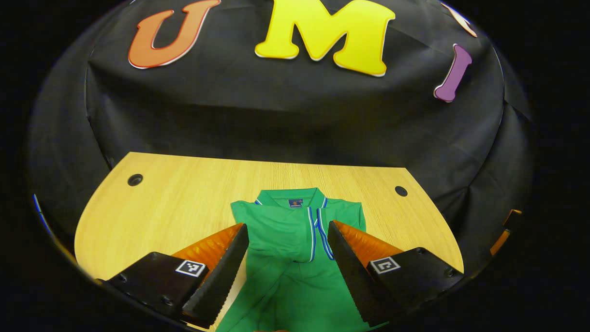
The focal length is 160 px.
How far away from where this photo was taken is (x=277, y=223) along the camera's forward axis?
0.283 meters

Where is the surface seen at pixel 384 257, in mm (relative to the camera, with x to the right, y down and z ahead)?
(60, 68, 73)

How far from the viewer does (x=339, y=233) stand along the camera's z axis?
120mm

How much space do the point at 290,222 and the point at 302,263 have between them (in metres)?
0.097

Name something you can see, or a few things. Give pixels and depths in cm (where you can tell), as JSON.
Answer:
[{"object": "wooden table", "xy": [186, 195]}, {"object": "green polo shirt", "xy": [292, 253], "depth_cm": 23.5}]

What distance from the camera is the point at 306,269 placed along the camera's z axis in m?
0.213

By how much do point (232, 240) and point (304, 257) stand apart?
0.186m

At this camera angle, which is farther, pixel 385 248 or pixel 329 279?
pixel 329 279

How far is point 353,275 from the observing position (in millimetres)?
72

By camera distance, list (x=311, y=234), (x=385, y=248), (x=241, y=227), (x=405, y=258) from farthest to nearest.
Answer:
(x=311, y=234), (x=241, y=227), (x=385, y=248), (x=405, y=258)

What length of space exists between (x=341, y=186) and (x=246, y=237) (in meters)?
0.356

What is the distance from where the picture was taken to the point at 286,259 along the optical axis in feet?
0.736

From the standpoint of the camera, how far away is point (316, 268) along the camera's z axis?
0.217 metres

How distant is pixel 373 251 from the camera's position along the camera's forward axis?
0.083m

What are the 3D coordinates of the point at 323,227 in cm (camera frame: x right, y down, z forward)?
(5.8, 14.1, 28.9)

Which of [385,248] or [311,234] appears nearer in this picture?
[385,248]

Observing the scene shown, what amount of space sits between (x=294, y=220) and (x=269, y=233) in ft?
0.191

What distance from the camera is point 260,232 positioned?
26.0cm
